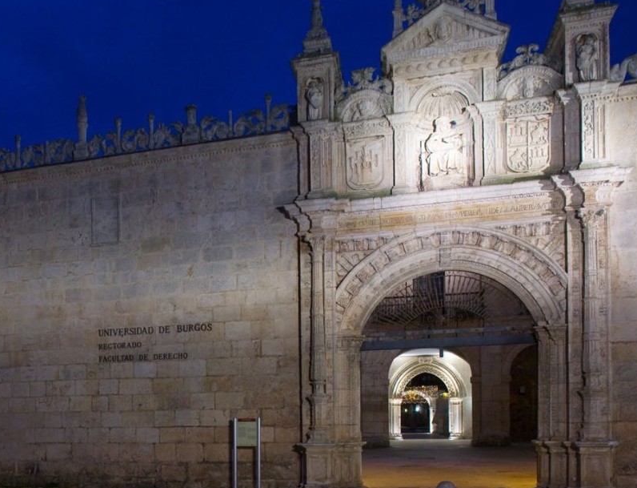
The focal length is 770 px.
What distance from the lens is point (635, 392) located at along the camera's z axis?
9.20 metres

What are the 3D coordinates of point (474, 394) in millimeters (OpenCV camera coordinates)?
(3830, 3683, 18900)

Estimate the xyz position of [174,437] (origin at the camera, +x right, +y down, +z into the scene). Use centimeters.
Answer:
(-206, 276, 1109)

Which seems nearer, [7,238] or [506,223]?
[506,223]

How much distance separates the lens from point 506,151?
997cm

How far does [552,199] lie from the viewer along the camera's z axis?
966 cm

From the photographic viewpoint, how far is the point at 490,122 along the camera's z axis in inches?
394

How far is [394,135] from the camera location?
10.4m

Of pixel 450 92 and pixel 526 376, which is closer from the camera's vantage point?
pixel 450 92

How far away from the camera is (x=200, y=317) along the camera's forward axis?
1121 cm

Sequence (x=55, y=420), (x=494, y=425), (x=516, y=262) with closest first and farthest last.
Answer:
(x=516, y=262)
(x=55, y=420)
(x=494, y=425)

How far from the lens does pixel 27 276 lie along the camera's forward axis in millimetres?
12307

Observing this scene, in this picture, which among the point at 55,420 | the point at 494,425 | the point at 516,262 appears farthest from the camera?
the point at 494,425

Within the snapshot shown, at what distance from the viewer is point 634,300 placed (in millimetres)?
9288

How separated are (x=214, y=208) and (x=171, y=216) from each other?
723 mm

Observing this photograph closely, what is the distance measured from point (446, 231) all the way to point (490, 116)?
1.58 metres

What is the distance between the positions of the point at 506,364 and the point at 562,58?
33.7ft

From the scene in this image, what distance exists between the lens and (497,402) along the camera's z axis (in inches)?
727

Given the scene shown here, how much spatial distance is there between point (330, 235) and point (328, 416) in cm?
242

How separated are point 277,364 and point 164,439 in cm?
205

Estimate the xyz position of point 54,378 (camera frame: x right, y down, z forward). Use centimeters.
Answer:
(-406, 207, 1193)

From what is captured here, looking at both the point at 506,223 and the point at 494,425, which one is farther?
the point at 494,425

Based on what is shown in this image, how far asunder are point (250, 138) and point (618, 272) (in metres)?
5.31
